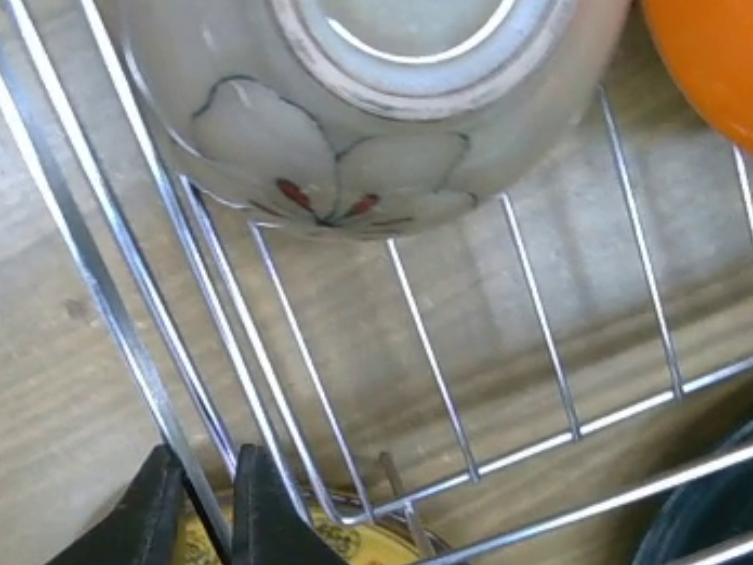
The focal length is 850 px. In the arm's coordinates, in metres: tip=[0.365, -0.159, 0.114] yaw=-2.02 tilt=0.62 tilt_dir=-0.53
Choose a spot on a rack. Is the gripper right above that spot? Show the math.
Rack: at (234, 267)
Spot straight below the gripper: (211, 339)
Gap right in the picture ≈ 0.007 m
Gap up in the picture ≈ 0.020 m
Picture right, in the arm's axes = (cos(yaw), sin(yaw)) = (cos(-2.02), sin(-2.02)) = (-0.434, -0.901)
Picture up, in the arm's axes = (-sin(yaw), cos(yaw)) = (0.901, -0.434)
Move = gap right * picture right + gap up * picture up = 0.007 * (-0.434, -0.901) + 0.020 * (0.901, -0.434) = (0.015, -0.015) m
Target = tip + move = (0.365, -0.159) + (0.015, -0.015) = (0.380, -0.174) m
Distance to move = sqrt(0.015^2 + (-0.015)^2) = 0.021 m
Lined up (within 0.02 m)? 0.021 >= 0.02, so no
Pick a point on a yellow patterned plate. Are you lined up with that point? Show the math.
Yellow patterned plate: at (373, 548)
Spot straight below the gripper: (211, 339)
Gap right in the picture ≈ 0.048 m
Gap up in the picture ≈ -0.065 m
Picture right, in the arm's axes = (cos(yaw), sin(yaw)) = (cos(-2.02), sin(-2.02)) = (-0.434, -0.901)
Picture up, in the arm's axes = (-sin(yaw), cos(yaw)) = (0.901, -0.434)
Move = gap right * picture right + gap up * picture up = 0.048 * (-0.434, -0.901) + (-0.065) * (0.901, -0.434) = (-0.079, -0.015) m
Target = tip + move = (0.365, -0.159) + (-0.079, -0.015) = (0.286, -0.174) m
Distance to move = sqrt((-0.079)^2 + (-0.015)^2) = 0.080 m
Lined up (within 0.02 m)? 0.080 >= 0.02, so no
